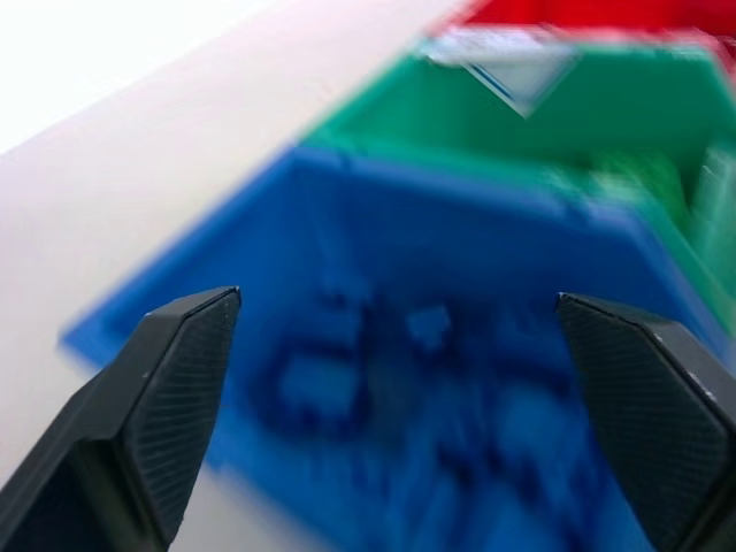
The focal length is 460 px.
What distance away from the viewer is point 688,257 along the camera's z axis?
0.453 feet

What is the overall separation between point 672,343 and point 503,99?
21.9 centimetres

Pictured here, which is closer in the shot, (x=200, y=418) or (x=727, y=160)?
(x=200, y=418)

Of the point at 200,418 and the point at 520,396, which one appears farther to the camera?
the point at 520,396

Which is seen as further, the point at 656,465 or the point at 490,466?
the point at 490,466

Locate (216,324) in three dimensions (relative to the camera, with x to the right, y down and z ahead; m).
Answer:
(-0.029, 0.009, 0.088)

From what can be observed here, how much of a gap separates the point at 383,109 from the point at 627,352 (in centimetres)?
19.0

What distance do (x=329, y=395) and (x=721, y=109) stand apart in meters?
0.217

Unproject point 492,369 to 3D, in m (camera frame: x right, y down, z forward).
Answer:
(0.051, 0.037, 0.183)

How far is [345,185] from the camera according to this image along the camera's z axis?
0.196m

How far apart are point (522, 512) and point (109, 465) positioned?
12.6cm

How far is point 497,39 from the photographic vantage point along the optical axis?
0.244m

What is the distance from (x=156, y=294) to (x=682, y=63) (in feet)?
0.797

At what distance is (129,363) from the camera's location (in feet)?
0.219

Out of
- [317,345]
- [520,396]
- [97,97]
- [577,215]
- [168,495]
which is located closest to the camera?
[168,495]

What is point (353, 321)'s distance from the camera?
21.5cm

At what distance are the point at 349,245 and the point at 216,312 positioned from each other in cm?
12.7

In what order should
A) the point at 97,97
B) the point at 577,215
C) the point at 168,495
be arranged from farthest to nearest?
the point at 97,97
the point at 577,215
the point at 168,495

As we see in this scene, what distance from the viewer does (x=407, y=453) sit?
0.173 m

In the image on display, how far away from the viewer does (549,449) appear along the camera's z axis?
0.496 feet

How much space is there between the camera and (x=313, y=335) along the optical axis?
8.07 inches

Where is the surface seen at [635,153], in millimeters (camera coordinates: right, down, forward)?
(139, -64, 232)

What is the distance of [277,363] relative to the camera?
197 millimetres
